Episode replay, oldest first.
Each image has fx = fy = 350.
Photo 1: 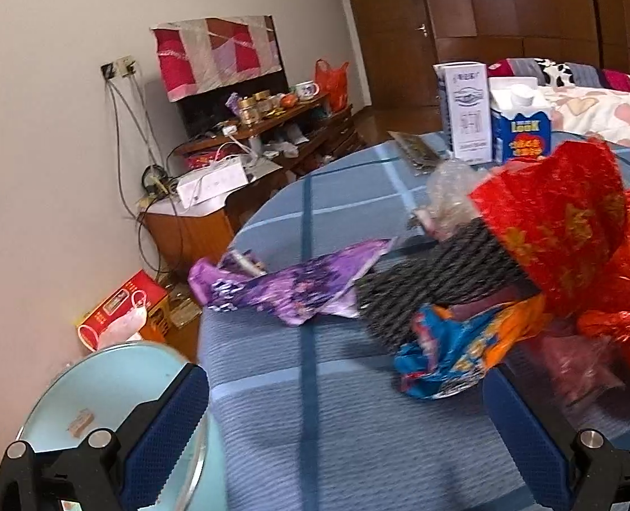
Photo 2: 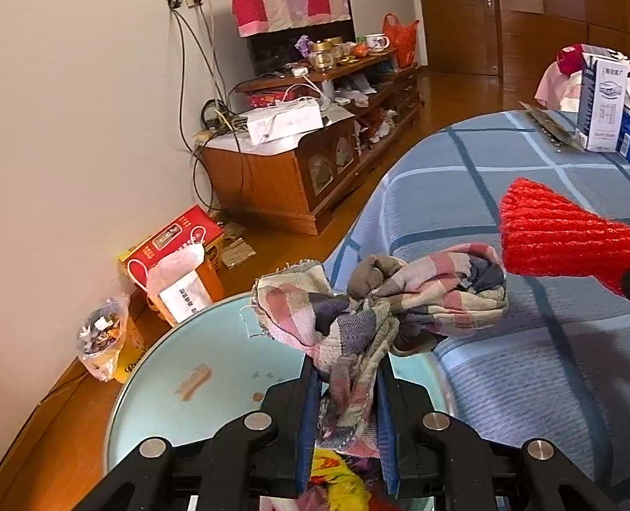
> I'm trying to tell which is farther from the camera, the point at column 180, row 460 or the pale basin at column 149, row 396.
The pale basin at column 149, row 396.
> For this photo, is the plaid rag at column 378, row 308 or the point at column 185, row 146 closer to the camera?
The plaid rag at column 378, row 308.
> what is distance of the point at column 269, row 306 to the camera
Approx. 122 millimeters.
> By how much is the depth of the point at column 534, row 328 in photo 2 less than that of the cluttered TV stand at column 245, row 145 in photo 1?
1200 millimeters.
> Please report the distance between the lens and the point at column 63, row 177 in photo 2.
Approx. 891 millimeters.
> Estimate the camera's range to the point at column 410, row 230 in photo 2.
Approx. 263 millimeters.
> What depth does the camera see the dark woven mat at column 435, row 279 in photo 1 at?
Approx. 165 millimeters.
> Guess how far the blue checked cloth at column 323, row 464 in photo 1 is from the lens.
Approx. 134 millimeters.
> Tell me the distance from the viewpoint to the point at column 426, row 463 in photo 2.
Approx. 63 millimeters.
